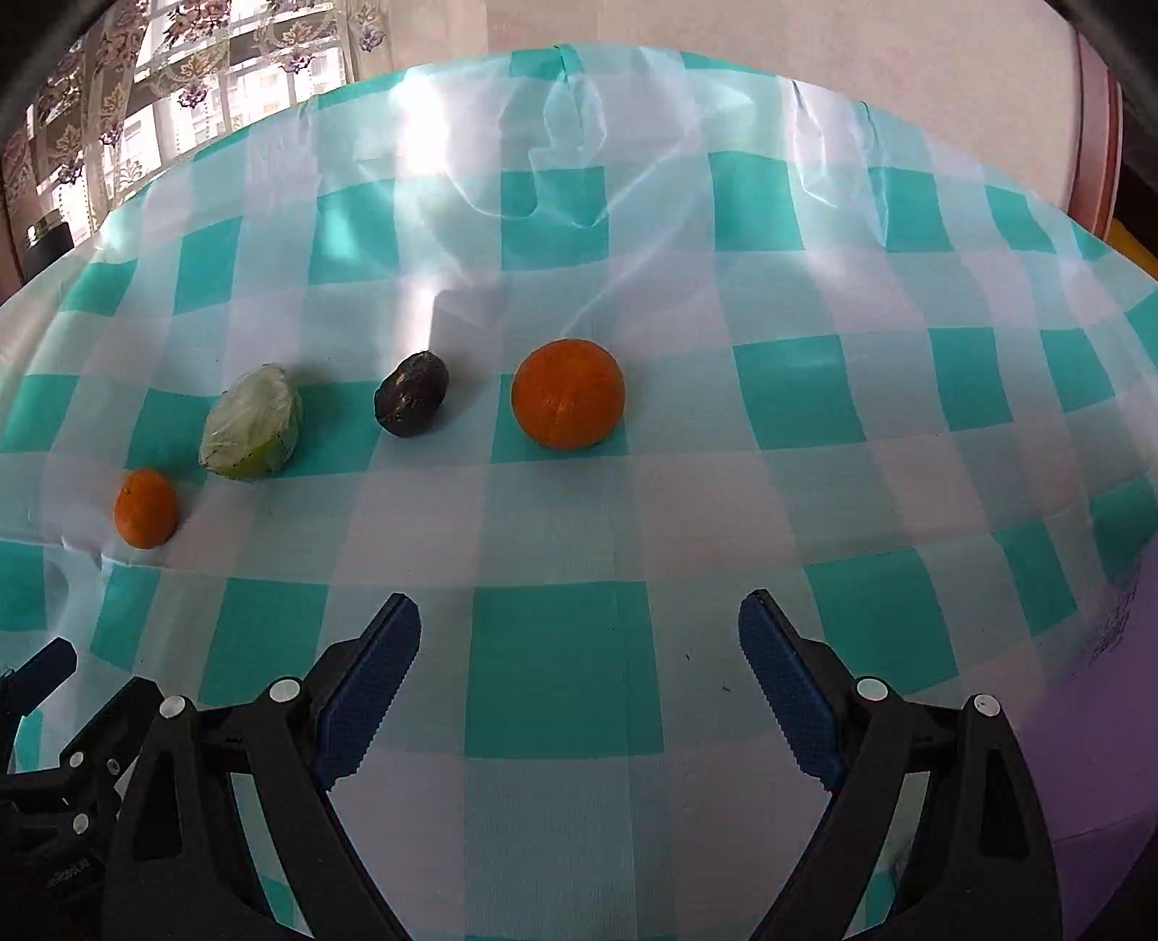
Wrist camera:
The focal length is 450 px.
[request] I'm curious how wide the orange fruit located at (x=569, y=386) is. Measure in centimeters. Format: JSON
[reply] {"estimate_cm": 4.3}
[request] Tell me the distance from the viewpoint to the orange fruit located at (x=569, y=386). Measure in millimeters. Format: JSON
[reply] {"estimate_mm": 160}
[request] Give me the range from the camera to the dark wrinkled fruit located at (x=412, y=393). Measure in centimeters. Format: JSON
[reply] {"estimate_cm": 17.4}
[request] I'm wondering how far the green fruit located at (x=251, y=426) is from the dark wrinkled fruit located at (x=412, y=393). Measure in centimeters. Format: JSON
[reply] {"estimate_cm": 8.0}
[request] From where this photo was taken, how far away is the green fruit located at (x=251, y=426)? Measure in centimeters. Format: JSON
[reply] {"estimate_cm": 16.0}
